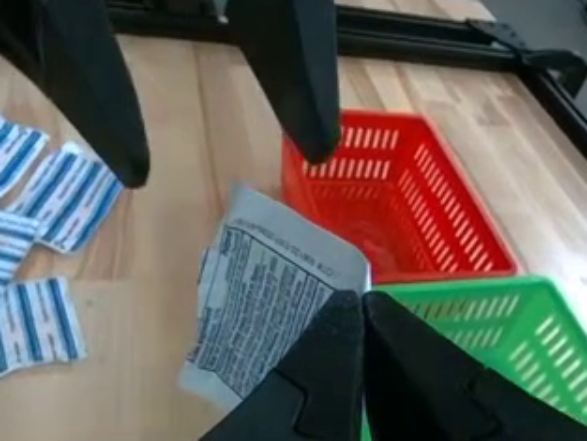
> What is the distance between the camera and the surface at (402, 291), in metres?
0.31 metres
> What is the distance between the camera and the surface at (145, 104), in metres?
0.47 metres
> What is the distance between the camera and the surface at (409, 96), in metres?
0.57 metres
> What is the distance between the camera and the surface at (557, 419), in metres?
0.06 metres
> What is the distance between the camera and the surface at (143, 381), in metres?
0.31 metres
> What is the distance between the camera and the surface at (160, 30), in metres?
0.55 metres
